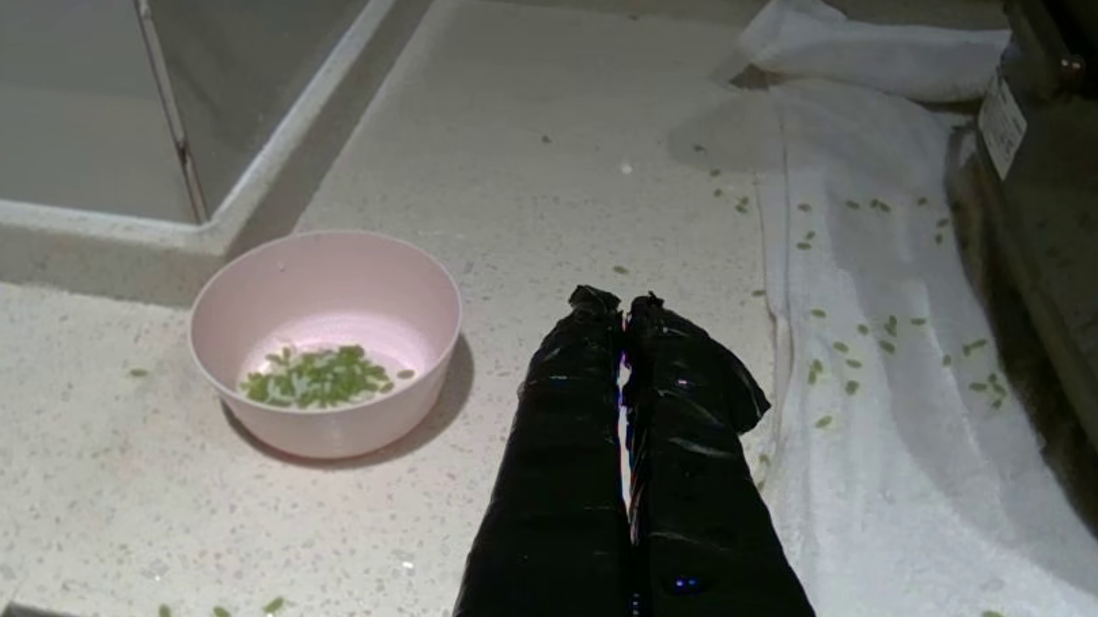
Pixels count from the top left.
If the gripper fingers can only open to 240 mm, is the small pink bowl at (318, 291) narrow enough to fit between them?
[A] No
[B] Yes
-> B
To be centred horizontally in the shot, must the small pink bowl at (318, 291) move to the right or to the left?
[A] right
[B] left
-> A
